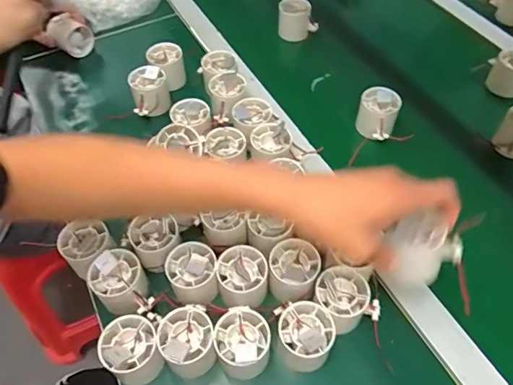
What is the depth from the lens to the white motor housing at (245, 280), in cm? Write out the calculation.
Opposite edges: (243, 244), (243, 306)
True span parallel to the image plane: about 6.8 cm
Span in the image = 306 - 244 = 62 px
Focal length: about 440 px
Distance from the camera = focal length * true span / span in the image = 440 * 6.8 / 62 = 48.3 cm
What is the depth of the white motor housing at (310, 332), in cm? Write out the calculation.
Opposite edges: (307, 300), (307, 373)
True span parallel to the image plane: about 7.3 cm
Span in the image = 373 - 300 = 73 px
Distance from the camera = focal length * true span / span in the image = 440 * 7.3 / 73 = 44.0 cm
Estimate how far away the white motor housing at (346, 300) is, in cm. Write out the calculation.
Opposite edges: (342, 265), (342, 334)
True span parallel to the image plane: about 7.3 cm
Span in the image = 334 - 265 = 69 px
Distance from the camera = focal length * true span / span in the image = 440 * 7.3 / 69 = 46.6 cm
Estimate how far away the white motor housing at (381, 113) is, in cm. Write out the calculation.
Opposite edges: (385, 87), (368, 138)
True span parallel to the image plane: about 7.8 cm
Span in the image = sqrt((385 - 368)^2 + (138 - 87)^2) = 54 px
Distance from the camera = focal length * true span / span in the image = 440 * 7.8 / 54 = 63.6 cm
